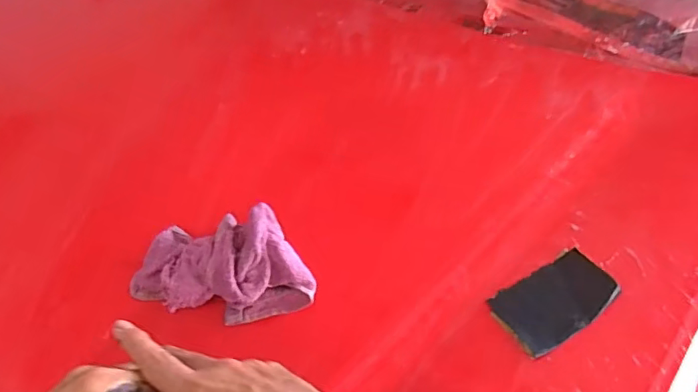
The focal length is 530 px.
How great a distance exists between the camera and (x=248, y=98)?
2.279 feet

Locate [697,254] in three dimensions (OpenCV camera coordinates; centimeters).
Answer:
(36.6, 6.1, 55.8)

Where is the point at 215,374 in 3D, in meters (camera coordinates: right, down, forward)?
(-0.092, 0.124, 0.368)

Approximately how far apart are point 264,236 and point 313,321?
0.099 m

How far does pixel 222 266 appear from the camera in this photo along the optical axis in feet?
1.708

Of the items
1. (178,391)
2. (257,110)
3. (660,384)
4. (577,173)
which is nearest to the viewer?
(178,391)

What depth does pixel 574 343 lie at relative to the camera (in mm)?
508

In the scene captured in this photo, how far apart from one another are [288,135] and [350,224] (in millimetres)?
149

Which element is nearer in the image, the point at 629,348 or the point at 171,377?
the point at 171,377

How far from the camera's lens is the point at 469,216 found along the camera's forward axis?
58.9 centimetres

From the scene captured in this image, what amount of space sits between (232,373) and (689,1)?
0.758 m

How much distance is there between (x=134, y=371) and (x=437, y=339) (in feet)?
0.917

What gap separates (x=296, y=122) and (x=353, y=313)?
25.9cm

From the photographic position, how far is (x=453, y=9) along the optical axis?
0.762 meters

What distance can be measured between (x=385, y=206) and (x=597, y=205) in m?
0.234

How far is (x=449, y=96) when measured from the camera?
26.50 inches

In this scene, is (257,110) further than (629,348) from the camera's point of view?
Yes

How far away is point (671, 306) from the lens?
0.524 metres

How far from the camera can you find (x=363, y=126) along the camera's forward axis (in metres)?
0.661

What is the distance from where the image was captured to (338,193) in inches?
24.22

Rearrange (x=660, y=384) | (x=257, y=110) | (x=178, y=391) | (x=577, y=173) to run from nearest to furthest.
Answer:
(x=178, y=391)
(x=660, y=384)
(x=577, y=173)
(x=257, y=110)

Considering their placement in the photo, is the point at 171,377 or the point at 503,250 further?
the point at 503,250

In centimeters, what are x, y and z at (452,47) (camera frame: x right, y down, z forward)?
(14.1, -20.3, 72.5)
